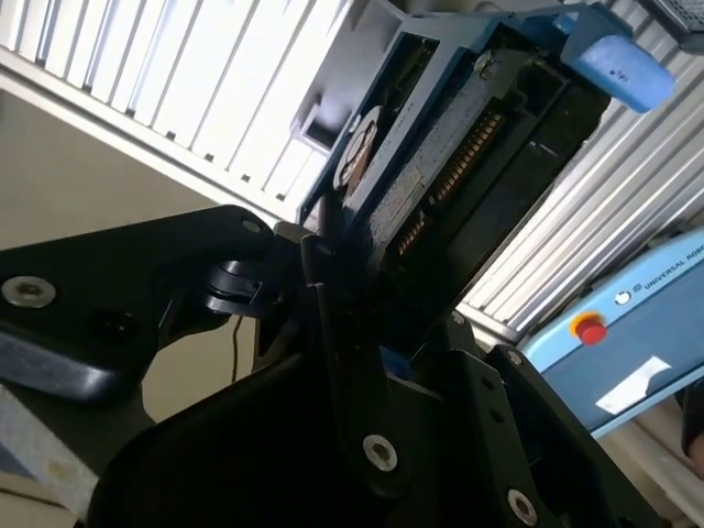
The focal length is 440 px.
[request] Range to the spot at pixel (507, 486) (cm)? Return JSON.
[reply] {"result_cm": 7.1}
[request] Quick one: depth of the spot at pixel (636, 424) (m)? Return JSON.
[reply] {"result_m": 1.046}
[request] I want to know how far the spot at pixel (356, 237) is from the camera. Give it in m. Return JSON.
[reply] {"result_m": 0.135}
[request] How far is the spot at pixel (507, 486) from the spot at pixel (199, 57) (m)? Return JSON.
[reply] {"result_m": 0.414}
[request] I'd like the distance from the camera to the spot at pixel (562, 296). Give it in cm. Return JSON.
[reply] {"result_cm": 52.3}
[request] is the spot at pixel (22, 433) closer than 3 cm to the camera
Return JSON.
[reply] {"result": false}
